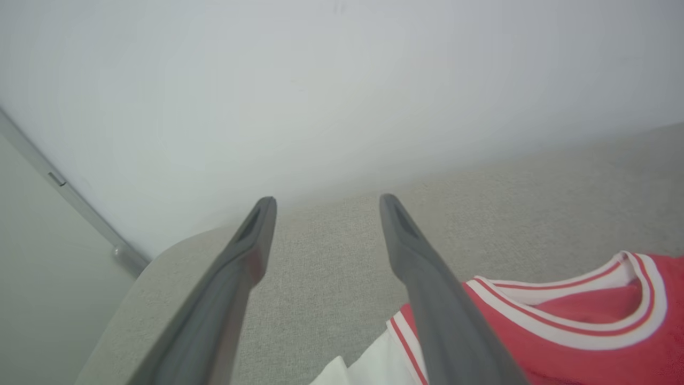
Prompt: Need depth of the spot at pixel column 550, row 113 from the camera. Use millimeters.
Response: The depth is 539 millimeters.

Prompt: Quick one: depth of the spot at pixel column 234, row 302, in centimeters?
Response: Close to 7.2 centimeters.

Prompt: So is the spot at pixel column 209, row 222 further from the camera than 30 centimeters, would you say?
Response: Yes

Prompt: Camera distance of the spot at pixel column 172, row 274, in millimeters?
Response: Somewhere near 376 millimeters.

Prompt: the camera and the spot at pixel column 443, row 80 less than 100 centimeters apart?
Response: Yes

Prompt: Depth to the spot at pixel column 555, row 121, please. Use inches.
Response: Approximately 21.6 inches.

